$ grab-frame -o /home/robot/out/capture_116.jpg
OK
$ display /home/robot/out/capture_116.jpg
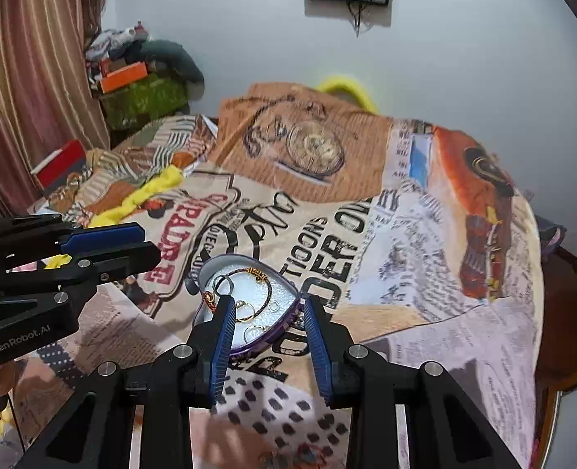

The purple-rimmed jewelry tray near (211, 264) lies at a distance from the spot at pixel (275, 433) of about 16.8 cm.
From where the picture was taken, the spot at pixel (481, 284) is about 27.9 cm away.
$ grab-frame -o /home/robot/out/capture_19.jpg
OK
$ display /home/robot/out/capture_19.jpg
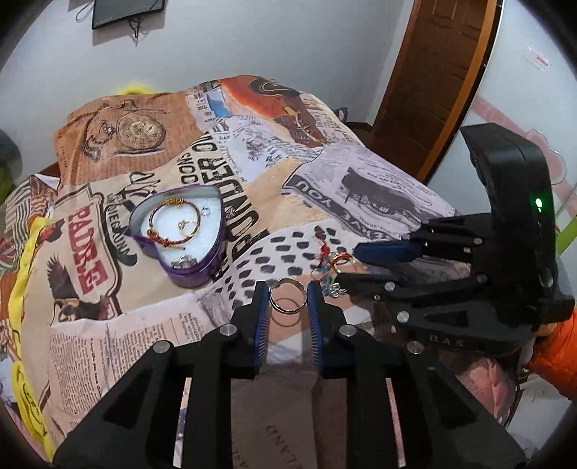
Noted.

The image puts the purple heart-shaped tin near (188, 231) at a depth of 19.2 cm.
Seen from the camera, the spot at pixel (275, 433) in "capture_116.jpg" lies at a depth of 14.0 cm.
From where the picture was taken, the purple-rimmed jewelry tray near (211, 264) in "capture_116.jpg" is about 24.4 cm away.
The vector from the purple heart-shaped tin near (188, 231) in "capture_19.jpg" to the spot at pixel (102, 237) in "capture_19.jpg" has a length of 11.7 cm.
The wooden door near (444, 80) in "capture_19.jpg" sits 111.0 cm from the camera.
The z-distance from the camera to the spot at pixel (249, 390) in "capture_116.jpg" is 16.5 cm.
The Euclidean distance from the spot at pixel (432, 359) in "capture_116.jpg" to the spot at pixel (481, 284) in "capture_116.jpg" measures 17.5 cm.
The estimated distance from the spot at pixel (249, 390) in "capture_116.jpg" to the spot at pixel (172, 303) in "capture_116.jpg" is 14.0 cm.
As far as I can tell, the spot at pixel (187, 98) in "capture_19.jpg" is 55.4 cm from the camera.
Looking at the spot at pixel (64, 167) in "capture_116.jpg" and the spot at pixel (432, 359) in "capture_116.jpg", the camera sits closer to the spot at pixel (432, 359) in "capture_116.jpg".
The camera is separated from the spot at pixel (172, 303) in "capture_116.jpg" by 25.4 cm.
